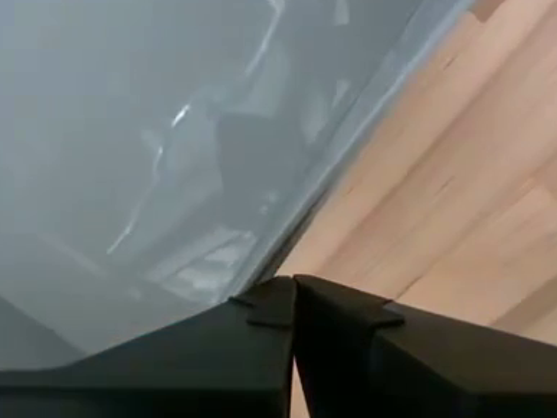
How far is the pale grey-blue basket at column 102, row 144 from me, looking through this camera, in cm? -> 19.4
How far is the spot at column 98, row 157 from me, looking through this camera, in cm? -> 19.6
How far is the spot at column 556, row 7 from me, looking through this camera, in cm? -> 15.3
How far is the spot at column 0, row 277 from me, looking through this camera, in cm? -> 22.4
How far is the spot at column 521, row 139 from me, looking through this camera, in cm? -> 16.5
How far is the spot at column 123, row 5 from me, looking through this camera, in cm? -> 17.4
